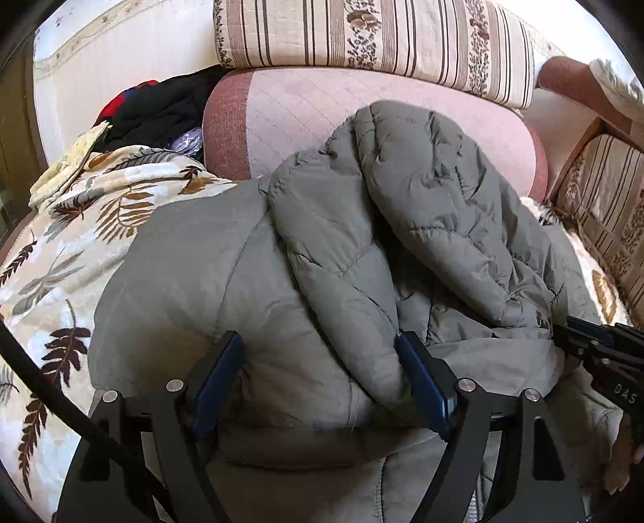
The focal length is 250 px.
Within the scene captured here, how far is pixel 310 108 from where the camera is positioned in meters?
0.340

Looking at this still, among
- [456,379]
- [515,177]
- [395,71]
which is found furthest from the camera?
[515,177]

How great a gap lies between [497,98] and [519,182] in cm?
21.3

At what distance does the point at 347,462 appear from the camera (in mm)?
92

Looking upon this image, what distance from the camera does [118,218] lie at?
0.884ft

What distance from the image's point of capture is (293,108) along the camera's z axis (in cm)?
33.9

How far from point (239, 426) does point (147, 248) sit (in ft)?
0.448

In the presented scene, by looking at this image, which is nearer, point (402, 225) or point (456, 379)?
point (456, 379)

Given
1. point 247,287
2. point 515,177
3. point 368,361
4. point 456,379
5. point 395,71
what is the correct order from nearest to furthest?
point 456,379
point 368,361
point 247,287
point 395,71
point 515,177

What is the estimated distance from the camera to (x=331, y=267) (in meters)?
0.115

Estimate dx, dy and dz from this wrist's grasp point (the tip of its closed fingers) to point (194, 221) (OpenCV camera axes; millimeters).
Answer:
(-94, -70, 35)

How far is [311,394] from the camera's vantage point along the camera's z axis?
0.096 meters

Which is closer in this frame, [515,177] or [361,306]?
[361,306]

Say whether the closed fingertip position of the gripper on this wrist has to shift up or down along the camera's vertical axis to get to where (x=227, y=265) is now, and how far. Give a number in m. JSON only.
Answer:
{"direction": "up", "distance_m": 0.037}

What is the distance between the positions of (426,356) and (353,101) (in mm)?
401

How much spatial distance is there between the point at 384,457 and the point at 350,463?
0.071 ft

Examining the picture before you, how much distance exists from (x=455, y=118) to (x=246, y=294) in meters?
0.477

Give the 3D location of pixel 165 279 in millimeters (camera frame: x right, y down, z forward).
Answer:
(-89, 6, 122)

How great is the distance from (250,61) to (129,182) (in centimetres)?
30.5

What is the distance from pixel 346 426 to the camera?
0.094 meters

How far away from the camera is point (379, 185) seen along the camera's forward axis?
115 mm

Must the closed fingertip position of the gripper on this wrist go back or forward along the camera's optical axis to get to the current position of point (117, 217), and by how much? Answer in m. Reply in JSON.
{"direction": "forward", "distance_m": 0.139}

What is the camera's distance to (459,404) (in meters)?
0.064

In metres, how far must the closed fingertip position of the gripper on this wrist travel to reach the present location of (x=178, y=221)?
0.138

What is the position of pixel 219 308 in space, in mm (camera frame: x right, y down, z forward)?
(-49, 19, 113)

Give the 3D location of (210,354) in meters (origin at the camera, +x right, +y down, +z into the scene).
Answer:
(-0.043, 0.034, 0.087)

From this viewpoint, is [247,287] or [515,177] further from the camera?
[515,177]
